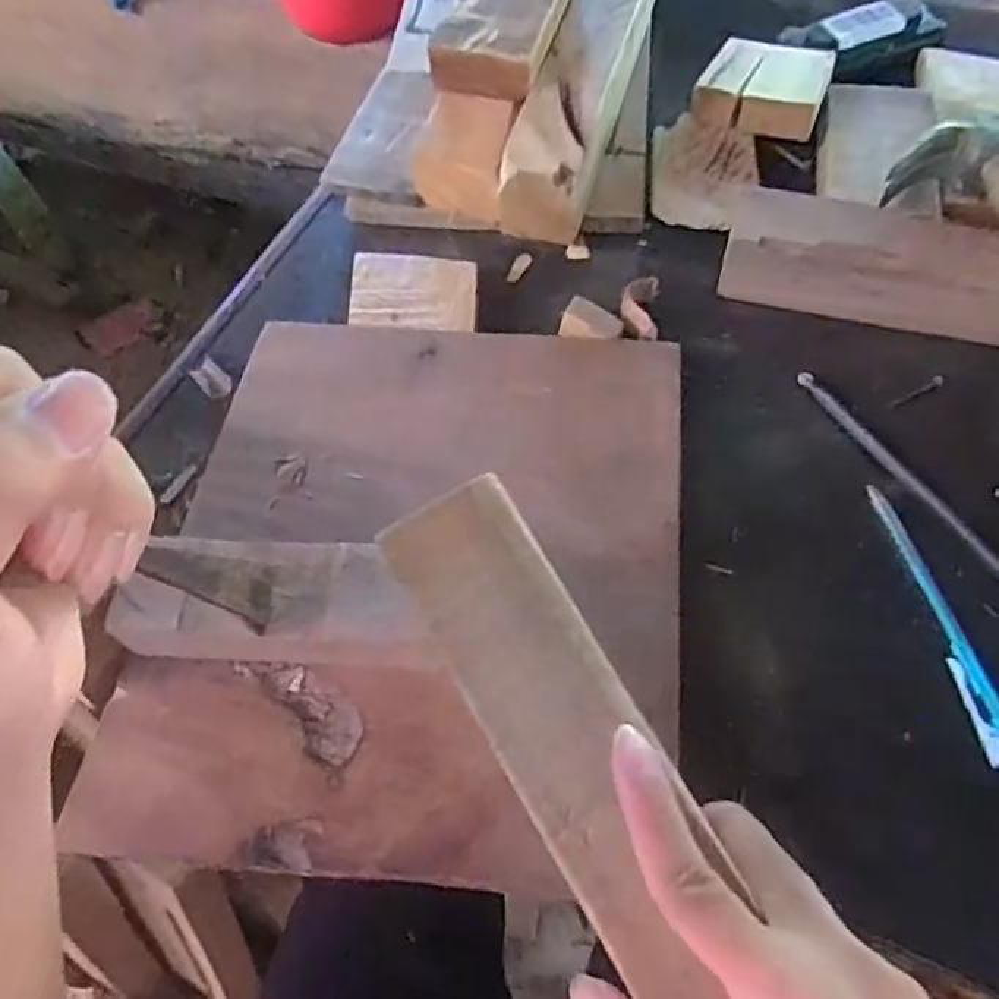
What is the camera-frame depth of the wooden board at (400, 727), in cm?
36.7
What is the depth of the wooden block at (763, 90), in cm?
50.2
